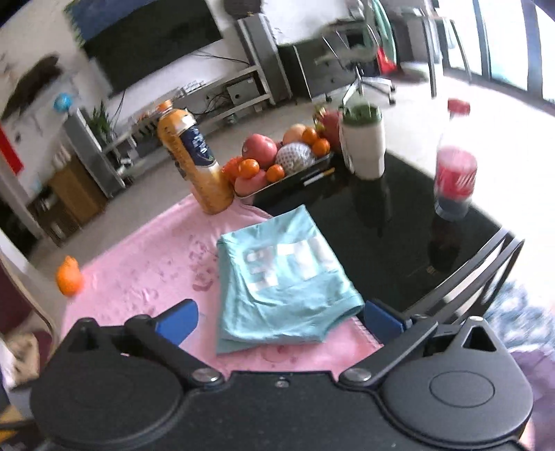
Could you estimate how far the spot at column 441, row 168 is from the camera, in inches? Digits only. 11.9
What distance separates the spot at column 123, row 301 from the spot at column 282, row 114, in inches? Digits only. 79.8
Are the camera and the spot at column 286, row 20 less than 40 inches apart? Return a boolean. False
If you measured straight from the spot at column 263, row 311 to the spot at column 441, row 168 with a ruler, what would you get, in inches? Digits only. 13.3
